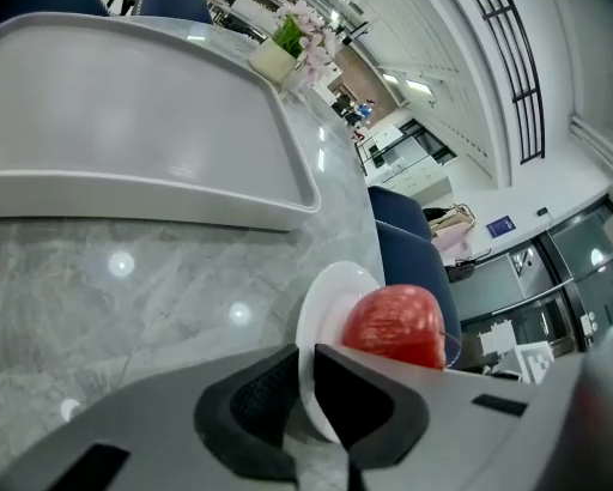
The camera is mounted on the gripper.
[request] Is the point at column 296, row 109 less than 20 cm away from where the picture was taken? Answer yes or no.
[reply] No
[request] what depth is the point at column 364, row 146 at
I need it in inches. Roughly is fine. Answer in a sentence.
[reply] The distance from the camera to the point at column 364, row 146 is 221 in.
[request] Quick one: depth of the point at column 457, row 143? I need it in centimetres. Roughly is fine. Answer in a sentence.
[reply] Along the camera's viewing axis, the point at column 457, row 143 is 340 cm out.
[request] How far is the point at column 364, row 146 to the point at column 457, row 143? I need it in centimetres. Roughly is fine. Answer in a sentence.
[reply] Measured in 3D, the distance from the point at column 364, row 146 to the point at column 457, row 143 is 292 cm.
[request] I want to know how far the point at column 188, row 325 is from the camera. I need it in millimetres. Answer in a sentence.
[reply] Seen from the camera, the point at column 188, row 325 lies at a depth of 78 mm.
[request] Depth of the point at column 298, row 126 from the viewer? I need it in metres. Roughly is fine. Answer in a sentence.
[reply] The depth of the point at column 298, row 126 is 0.32 m.
